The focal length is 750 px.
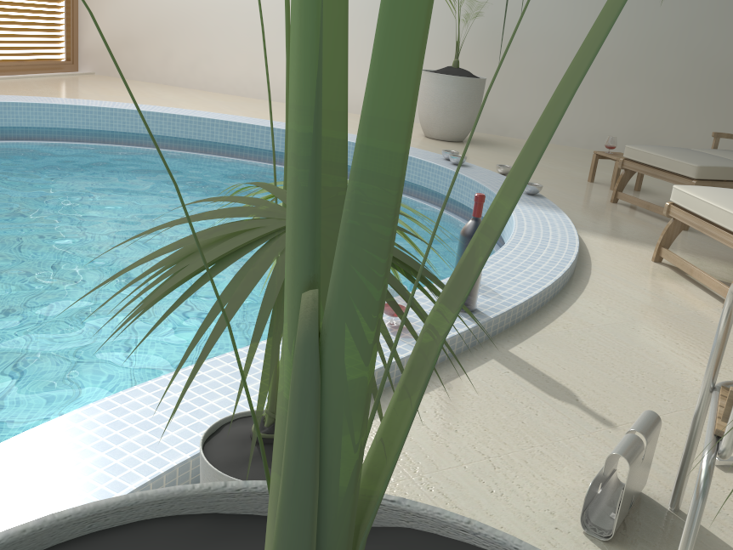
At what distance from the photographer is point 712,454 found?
1428 mm

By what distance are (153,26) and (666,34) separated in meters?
5.84

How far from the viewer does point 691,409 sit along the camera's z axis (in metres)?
2.40

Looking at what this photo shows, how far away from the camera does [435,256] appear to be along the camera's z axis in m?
4.57

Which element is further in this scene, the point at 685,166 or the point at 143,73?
the point at 143,73

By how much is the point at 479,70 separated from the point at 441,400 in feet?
21.6

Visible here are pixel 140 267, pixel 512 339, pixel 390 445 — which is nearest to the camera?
pixel 390 445

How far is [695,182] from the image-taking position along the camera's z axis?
476 cm

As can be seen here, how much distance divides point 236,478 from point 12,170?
15.9 ft

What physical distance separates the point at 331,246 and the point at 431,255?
4258mm

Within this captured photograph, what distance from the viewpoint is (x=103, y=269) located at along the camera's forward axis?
12.2ft

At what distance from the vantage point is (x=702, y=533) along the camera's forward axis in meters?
1.78

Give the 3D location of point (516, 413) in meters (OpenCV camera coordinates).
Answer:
(0.45, 0.41, 2.24)

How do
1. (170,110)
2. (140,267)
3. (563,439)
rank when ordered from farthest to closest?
(170,110) → (140,267) → (563,439)

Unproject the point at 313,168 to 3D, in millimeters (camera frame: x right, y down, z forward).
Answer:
(-18, -36, 258)

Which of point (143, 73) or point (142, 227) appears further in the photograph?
point (143, 73)

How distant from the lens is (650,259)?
4076 mm

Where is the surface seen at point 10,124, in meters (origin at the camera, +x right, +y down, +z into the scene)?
(-2.92, -1.24, 6.22)

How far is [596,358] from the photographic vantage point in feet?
8.87

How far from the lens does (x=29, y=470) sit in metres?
1.60

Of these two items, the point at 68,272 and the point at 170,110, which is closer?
the point at 68,272

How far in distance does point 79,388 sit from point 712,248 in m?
3.63

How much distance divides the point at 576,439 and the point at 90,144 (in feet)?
18.2
